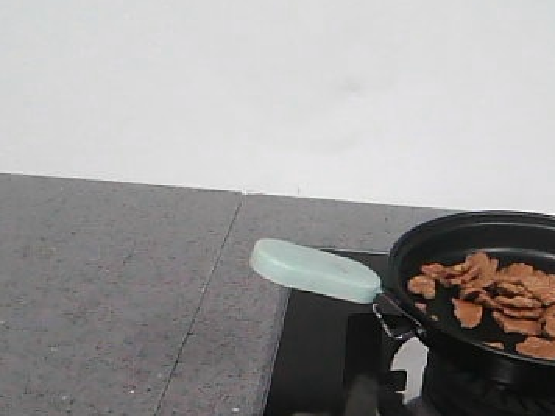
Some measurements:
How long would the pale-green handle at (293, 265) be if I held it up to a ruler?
64 mm.
